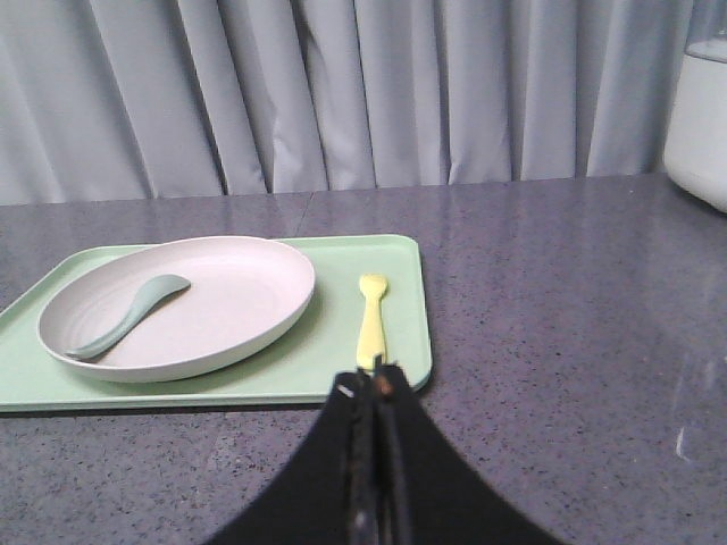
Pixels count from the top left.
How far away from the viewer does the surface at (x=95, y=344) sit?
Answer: 44.4 centimeters
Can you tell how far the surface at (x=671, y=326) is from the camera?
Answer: 43.5 centimeters
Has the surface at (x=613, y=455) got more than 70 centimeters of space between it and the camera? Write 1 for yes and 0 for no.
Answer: 0
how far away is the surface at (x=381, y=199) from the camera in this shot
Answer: 75.5 centimeters
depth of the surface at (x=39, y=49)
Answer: 72.7 centimeters
